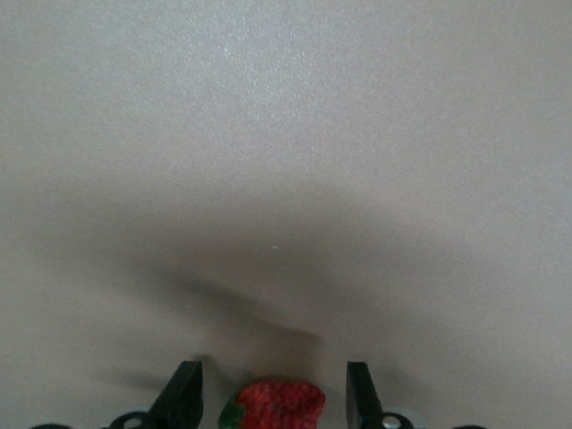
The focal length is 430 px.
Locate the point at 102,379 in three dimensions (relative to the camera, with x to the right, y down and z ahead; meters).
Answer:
(-0.069, 0.062, 0.159)

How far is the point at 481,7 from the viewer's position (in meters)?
0.145

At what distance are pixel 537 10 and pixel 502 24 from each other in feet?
0.044

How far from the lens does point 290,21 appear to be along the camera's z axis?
0.143 meters

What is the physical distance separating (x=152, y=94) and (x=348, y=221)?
8.0 centimetres

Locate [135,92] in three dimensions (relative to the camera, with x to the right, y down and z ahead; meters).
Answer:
(-0.050, -0.041, 0.144)

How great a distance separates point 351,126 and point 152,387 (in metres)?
0.122

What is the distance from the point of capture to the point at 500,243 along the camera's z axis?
6.23 inches

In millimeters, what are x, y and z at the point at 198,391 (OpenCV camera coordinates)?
(-32, 64, 153)

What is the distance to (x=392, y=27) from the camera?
14.4cm

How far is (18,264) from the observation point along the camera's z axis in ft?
0.496

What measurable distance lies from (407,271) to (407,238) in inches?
0.50

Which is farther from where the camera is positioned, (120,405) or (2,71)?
(120,405)

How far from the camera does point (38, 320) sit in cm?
15.5

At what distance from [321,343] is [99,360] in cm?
8.3

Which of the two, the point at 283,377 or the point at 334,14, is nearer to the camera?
the point at 334,14

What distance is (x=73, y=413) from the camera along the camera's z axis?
161 mm

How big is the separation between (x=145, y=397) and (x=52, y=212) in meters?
0.077

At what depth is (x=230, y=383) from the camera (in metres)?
0.162

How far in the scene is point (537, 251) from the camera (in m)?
0.160
